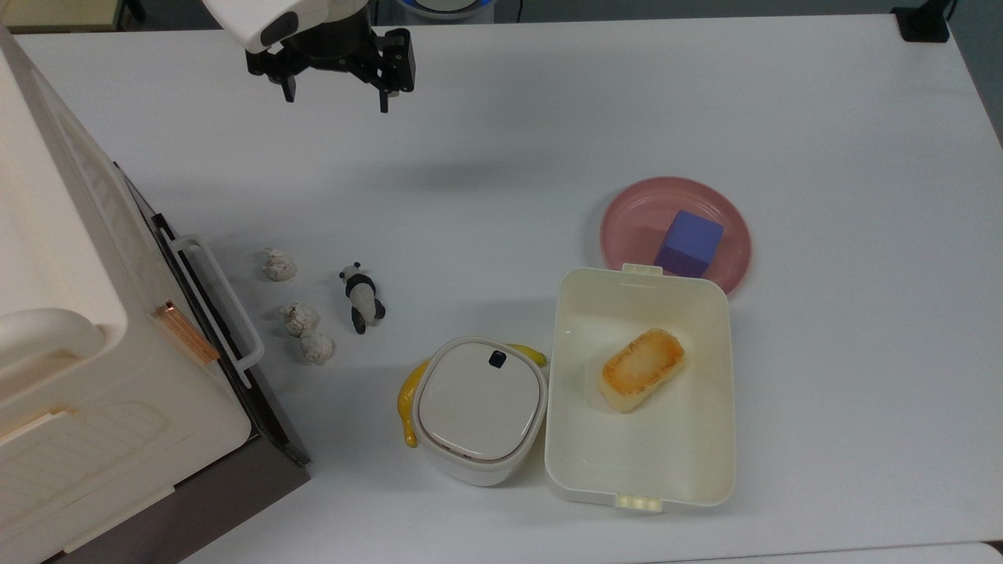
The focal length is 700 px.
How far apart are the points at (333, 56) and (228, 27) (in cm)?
10.2
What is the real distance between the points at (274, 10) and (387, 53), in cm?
14.4
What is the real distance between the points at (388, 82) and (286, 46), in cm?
9.7
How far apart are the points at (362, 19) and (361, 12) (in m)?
0.008
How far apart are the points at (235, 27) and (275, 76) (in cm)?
16.1
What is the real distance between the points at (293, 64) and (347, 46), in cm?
7.6
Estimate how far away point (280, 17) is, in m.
0.51
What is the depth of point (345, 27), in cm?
56.3
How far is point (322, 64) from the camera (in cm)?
63.9
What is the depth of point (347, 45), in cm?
58.4
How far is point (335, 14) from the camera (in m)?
0.53
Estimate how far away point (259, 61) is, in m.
0.64
